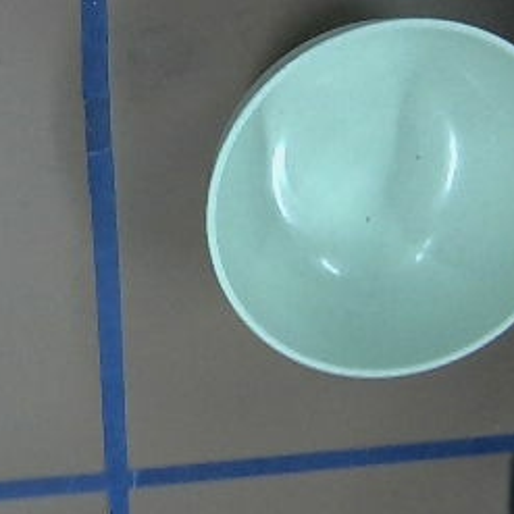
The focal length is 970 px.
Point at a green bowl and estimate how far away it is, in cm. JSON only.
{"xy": [394, 194], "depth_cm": 39.3}
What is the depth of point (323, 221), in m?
0.394
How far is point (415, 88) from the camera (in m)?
0.376
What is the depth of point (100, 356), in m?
0.411
